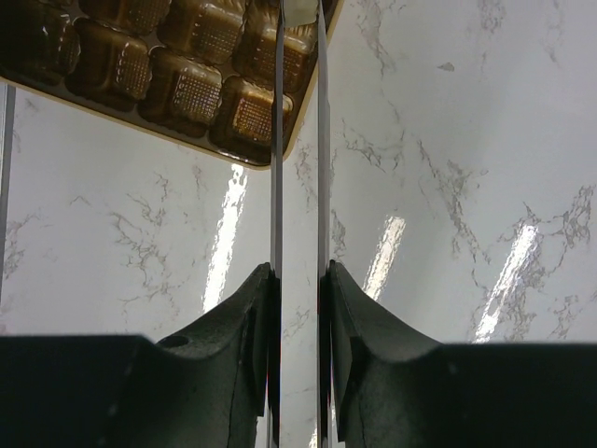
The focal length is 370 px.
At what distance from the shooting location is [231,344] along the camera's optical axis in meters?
0.070

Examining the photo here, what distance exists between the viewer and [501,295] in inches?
12.18

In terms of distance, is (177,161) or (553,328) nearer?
(177,161)

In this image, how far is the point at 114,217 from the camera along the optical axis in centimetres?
28.3

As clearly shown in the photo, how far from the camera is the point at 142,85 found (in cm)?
24.9

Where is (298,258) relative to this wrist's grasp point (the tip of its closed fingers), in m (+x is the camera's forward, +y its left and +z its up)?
(0.146, 0.003, -0.008)

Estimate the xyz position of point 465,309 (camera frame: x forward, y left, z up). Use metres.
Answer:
(0.312, -0.139, -0.072)

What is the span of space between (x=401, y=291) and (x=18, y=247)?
0.312 metres

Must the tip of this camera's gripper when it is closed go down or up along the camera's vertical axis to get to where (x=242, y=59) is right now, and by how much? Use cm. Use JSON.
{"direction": "up", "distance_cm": 12.4}

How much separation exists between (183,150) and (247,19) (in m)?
0.106

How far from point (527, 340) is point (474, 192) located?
0.486ft

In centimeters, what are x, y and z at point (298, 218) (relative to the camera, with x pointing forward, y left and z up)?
(28.7, 0.4, 0.5)

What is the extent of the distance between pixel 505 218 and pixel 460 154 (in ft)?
0.217

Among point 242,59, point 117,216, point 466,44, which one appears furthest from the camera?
point 117,216

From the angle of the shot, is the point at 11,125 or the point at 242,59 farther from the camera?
the point at 11,125

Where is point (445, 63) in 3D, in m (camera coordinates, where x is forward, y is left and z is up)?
(0.258, -0.101, 0.115)

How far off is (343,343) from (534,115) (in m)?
0.264

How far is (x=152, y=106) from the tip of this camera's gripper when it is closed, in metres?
0.152

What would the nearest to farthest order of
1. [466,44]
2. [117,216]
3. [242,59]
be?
1. [242,59]
2. [466,44]
3. [117,216]

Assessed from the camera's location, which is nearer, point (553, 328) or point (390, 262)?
point (390, 262)

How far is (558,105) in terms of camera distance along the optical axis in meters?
0.267

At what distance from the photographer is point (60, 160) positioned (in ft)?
0.886

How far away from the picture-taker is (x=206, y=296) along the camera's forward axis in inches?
11.94

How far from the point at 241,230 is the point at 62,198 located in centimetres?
13.8

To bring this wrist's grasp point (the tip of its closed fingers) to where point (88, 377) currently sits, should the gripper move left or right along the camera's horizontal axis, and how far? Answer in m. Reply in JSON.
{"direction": "left", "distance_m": 0.018}

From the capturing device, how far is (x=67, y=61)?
0.244 meters

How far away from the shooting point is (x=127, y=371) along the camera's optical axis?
33 millimetres
